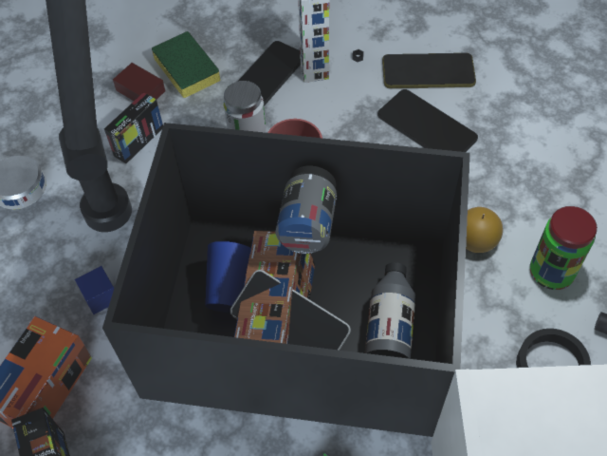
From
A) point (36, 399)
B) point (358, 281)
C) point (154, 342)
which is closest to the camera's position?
point (154, 342)

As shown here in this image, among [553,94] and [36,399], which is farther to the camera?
[553,94]

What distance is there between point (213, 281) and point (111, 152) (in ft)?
1.11

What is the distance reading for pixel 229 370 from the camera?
3.189 feet

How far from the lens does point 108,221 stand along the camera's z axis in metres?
1.23

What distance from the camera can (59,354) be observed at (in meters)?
1.06

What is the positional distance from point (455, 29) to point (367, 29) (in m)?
0.16

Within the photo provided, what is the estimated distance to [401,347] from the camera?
1.07m

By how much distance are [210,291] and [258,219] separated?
0.499ft

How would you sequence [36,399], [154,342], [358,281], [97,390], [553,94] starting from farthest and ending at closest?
[553,94] → [358,281] → [97,390] → [36,399] → [154,342]

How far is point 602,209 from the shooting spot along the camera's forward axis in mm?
1251

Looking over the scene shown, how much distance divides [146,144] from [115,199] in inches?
5.82

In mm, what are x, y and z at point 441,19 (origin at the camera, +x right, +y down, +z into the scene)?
(249, -376, 1477)

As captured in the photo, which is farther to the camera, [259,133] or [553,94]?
[553,94]

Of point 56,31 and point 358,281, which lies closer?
point 56,31

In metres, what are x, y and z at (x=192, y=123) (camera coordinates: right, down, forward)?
(-0.186, -0.175, 1.362)

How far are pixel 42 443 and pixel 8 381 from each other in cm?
11.0

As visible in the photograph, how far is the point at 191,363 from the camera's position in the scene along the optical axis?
97.2 centimetres

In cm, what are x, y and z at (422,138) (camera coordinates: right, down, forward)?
(19.3, -14.5, 132.3)

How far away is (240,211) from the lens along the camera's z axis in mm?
1220

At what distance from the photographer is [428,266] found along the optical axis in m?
1.20

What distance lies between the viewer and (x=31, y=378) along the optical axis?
1.04m

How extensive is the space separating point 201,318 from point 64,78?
38.2 centimetres
